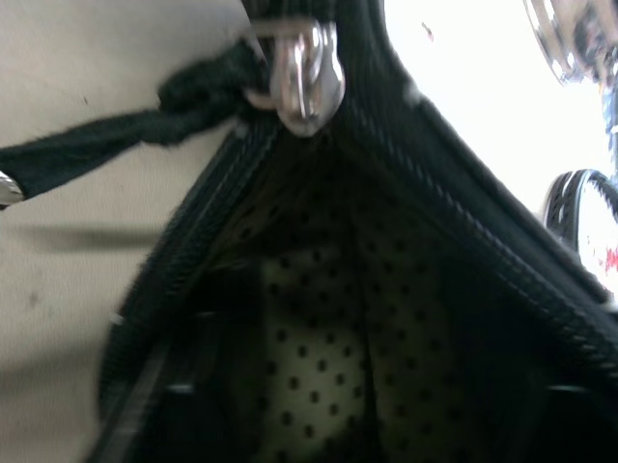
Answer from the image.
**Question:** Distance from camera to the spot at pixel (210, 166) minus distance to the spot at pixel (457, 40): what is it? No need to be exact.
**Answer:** -18 centimeters

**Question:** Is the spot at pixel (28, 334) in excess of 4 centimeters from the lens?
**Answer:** yep

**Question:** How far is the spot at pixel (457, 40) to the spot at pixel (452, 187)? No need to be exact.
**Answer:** 23 centimeters

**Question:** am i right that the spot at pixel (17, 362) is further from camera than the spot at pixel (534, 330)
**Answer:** yep

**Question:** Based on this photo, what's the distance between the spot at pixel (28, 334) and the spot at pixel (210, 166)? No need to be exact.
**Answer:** 7 centimeters

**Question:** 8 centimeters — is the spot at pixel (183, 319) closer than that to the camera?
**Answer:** yep

